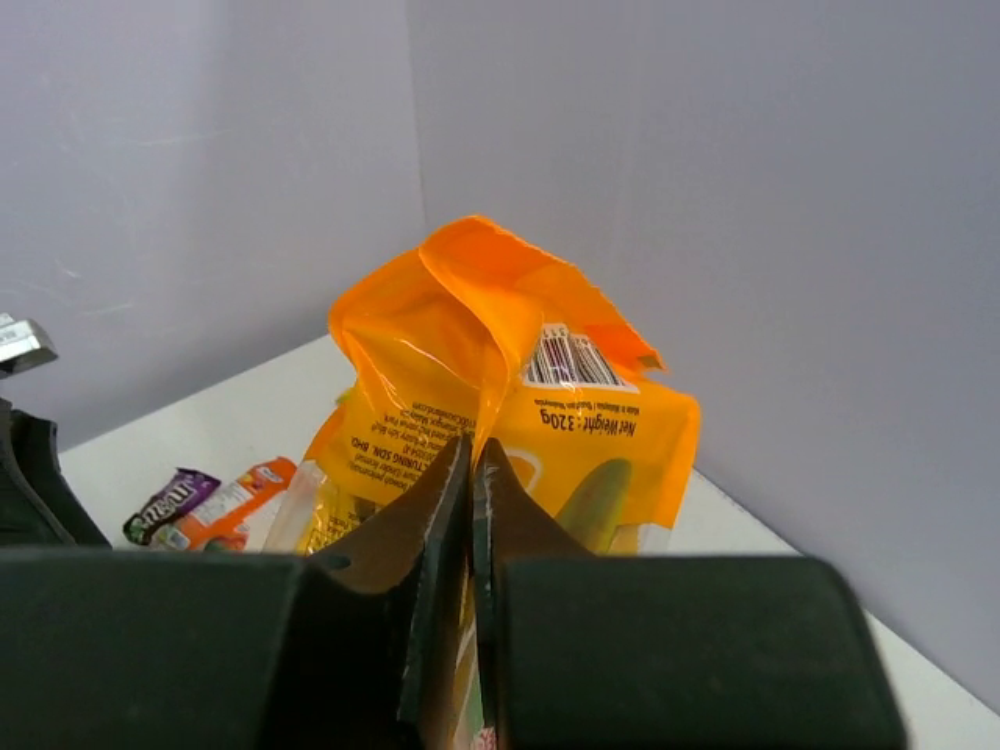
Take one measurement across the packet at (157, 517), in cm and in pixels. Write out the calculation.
Actual span ≈ 10.6 cm
Edges: (133, 542), (202, 473)
Span in pixels = √((202 - 133)² + (542 - 473)²) = 98 px
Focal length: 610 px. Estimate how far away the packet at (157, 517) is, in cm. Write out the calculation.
Distance = focal length · actual span / span in pixels = 610 · 10.6 / 98 = 66.0 cm
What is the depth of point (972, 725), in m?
0.561
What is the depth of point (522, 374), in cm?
15.5
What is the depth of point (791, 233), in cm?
53.9
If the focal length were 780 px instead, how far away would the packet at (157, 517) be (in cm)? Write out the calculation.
Distance = focal length · actual span / span in pixels = 780 · 10.6 / 98 = 84.4 cm
